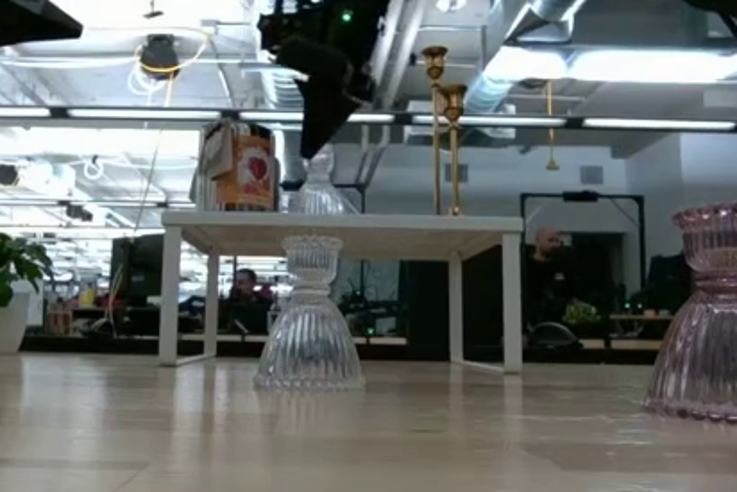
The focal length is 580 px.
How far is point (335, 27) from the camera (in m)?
0.54
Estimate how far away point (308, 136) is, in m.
0.58
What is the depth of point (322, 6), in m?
0.54
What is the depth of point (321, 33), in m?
0.55
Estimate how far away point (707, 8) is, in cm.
46.6
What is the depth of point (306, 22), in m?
0.55
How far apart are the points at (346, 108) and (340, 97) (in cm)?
1.6
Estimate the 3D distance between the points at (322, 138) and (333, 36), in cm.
9.4
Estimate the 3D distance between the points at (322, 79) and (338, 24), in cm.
8.6
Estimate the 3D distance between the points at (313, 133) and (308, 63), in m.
0.10
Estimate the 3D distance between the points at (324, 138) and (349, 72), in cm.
8.9
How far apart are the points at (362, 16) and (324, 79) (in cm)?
9.4
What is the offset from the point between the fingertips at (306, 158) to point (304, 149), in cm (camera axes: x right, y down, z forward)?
-0.2, -0.8, -0.8
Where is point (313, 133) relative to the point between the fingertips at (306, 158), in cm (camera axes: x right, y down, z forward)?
0.7, -2.1, -1.9
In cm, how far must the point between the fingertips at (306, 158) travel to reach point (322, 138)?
3.0
